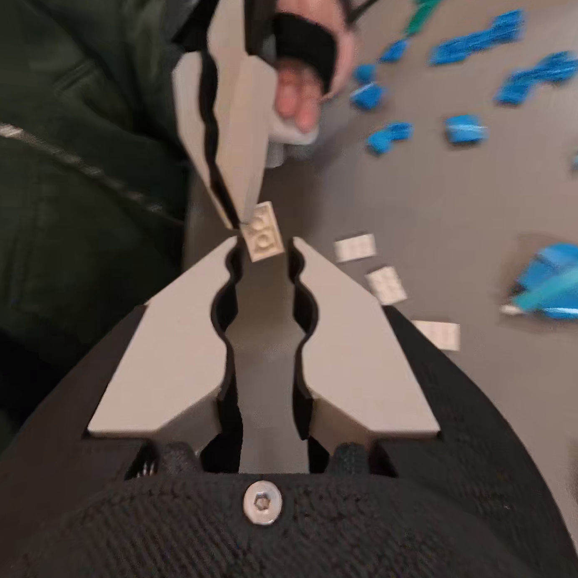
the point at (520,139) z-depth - 8.9 inches
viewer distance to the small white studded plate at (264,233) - 5.9 inches
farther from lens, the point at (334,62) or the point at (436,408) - the point at (334,62)
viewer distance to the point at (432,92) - 10.1 inches
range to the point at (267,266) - 10.9 inches
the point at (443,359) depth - 3.3 inches
